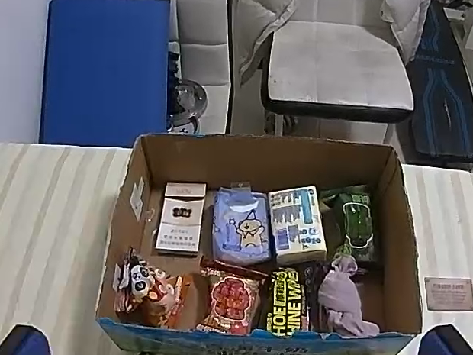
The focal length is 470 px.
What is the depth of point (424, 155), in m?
1.541
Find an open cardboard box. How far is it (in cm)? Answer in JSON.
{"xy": [407, 254], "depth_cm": 49.1}
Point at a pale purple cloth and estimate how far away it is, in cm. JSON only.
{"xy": [342, 296], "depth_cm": 51.5}
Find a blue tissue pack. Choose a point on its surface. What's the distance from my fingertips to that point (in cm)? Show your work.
Where the fingertips would meet: at (231, 313), depth ≈ 13.1 cm
Blue tissue pack: at (242, 225), depth ≈ 58.4 cm
Ahead = object depth - fingertip depth = 58.4 - 13.1 = 45.3 cm
Right of the fingertips ≈ 1.4 cm
Down from the fingertips ≈ 0.7 cm
Total distance = √(ahead² + right² + down²) = √(45.3² + 1.4² + 0.7²) = 45.3 cm
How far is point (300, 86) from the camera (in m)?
1.232
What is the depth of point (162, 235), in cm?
59.2
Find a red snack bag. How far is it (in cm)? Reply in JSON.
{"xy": [228, 301], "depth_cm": 52.4}
